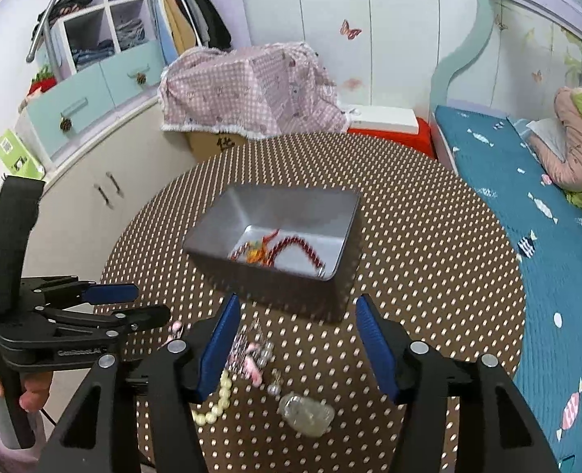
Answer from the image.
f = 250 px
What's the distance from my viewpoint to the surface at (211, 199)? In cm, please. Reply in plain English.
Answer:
From the viewpoint of this photo, the surface at (211, 199) is 37.4 cm away.
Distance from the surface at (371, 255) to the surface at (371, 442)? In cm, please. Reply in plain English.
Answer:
The real-world distance between the surface at (371, 442) and the surface at (371, 255) is approximately 18.7 cm.
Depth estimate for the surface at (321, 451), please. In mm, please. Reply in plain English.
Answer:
The depth of the surface at (321, 451) is 141 mm.
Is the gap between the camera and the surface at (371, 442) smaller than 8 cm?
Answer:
No
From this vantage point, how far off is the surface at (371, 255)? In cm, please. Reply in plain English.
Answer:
The camera sees the surface at (371, 255) at a depth of 26.1 cm.
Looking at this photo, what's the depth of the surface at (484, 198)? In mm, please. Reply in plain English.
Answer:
In this image, the depth of the surface at (484, 198) is roughly 674 mm.
